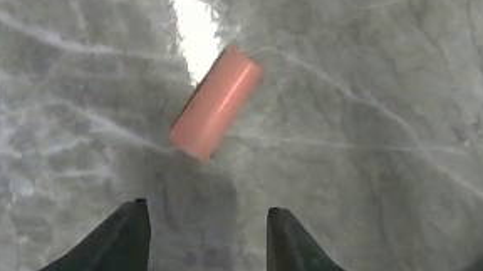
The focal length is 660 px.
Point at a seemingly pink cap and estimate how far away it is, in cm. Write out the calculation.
Position in the image: (215, 102)
Edges: (184, 152), (246, 56)
Size in pixels = √((246 - 184)² + (152 - 56)²) = 114 px
True size ≈ 3.1 cm
Distance from the camera = focal length · true size / size in pixels = 660 · 3.1 / 114 = 17.9 cm
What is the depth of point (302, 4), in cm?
18.6
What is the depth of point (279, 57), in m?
0.187
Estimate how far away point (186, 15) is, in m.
0.180
